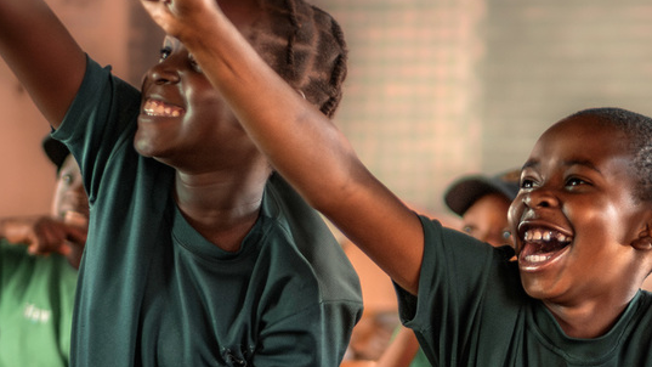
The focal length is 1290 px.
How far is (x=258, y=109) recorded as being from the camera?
1.54m

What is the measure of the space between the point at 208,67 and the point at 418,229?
0.35 m

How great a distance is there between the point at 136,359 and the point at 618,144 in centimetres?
72

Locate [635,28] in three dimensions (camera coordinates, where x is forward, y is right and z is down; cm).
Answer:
(483, 117, -59)

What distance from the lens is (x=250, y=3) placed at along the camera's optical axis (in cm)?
188

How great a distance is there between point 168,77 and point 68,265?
5.77 ft

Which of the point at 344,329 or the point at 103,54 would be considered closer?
the point at 344,329

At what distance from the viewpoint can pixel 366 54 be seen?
514 cm

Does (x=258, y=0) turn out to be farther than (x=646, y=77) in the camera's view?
No

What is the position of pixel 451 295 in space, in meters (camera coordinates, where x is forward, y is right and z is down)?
(1.67, 0.16, 0.15)

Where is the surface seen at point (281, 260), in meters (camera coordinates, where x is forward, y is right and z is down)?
(1.75, -0.06, 0.10)

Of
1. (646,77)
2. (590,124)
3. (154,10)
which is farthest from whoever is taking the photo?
(646,77)

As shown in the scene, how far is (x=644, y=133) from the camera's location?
180cm

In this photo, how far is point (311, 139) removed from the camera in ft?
5.16

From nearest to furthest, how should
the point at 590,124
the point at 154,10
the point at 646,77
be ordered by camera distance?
1. the point at 154,10
2. the point at 590,124
3. the point at 646,77

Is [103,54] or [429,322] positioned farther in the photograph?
[103,54]

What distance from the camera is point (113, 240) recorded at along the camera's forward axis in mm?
1850

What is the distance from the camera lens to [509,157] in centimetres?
498

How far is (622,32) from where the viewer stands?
4.84 meters

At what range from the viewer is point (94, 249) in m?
1.86

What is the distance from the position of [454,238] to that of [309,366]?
255 mm

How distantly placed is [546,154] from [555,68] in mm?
3213

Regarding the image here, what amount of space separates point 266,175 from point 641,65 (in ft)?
10.5
